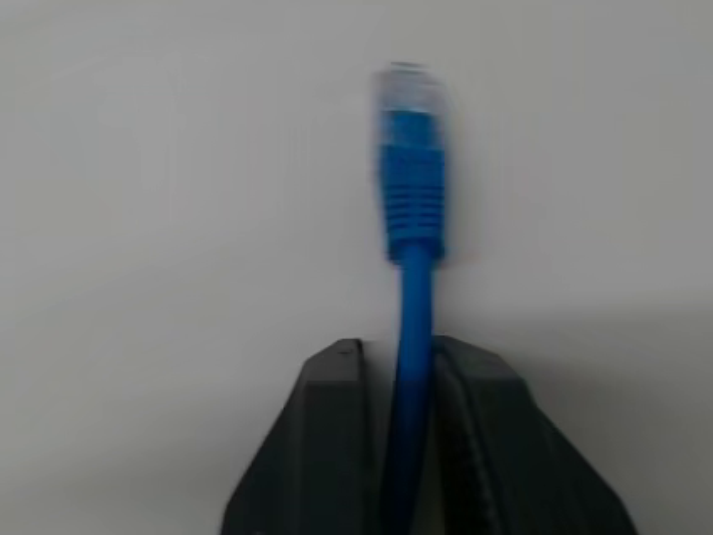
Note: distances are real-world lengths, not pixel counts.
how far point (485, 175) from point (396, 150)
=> about 1.7 centimeters
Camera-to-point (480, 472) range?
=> about 6.6 centimeters
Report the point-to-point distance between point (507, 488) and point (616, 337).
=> about 4.5 centimeters
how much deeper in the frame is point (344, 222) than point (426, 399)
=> about 2.3 centimeters
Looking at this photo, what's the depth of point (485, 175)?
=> about 10.9 centimeters
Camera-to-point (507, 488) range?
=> about 6.4 centimeters
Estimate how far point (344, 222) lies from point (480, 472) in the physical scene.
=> about 5.2 centimeters
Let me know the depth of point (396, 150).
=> about 10.1 centimeters
